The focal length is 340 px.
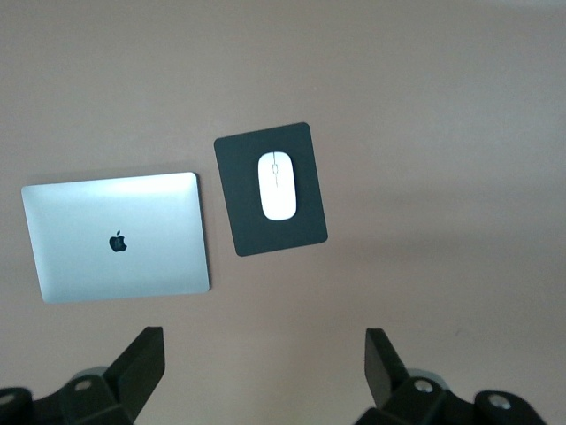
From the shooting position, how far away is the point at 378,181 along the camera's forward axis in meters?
0.589

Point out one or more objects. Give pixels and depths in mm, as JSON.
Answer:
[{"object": "mouse", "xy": [279, 186], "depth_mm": 568}]

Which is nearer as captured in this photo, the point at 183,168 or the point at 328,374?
the point at 183,168

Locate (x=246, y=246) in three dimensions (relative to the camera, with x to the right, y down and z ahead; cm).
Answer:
(-7.0, 5.3, 60.5)

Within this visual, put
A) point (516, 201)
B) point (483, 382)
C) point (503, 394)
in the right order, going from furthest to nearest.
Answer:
1. point (483, 382)
2. point (516, 201)
3. point (503, 394)

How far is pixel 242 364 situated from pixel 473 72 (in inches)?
25.61

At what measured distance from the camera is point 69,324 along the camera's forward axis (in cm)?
62.4

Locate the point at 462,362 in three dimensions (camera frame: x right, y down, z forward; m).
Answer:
(0.332, 0.274, 0.637)

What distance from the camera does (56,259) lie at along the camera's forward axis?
600 mm

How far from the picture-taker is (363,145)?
58.0 cm

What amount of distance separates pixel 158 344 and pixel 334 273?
19.25 inches

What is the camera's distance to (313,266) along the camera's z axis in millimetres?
610

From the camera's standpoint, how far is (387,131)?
577 mm

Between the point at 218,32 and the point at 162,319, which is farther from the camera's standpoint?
the point at 162,319

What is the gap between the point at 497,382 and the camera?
643mm

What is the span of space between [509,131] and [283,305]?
49.4 cm

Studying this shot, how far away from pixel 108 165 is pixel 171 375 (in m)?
0.401

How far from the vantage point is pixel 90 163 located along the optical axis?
0.583 meters
